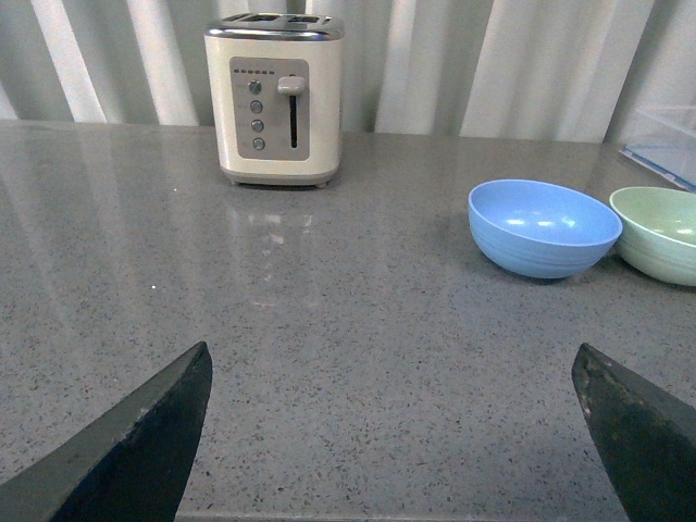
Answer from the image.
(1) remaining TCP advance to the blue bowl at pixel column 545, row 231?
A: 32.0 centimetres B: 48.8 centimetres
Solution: A
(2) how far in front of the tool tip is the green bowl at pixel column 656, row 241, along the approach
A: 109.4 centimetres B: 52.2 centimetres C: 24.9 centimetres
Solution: C
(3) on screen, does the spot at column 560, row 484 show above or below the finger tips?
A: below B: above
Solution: A
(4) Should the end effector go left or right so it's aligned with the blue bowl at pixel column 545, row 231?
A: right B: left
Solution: A
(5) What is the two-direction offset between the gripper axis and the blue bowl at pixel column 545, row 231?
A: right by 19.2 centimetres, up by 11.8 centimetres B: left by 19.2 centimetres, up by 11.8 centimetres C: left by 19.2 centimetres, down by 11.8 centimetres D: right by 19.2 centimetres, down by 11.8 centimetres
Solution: D
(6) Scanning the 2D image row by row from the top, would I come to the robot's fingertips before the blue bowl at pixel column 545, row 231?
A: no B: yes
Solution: A
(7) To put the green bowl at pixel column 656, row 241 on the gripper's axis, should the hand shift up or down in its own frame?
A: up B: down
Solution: B
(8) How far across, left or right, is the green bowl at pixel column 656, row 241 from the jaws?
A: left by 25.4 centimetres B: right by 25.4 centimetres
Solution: B
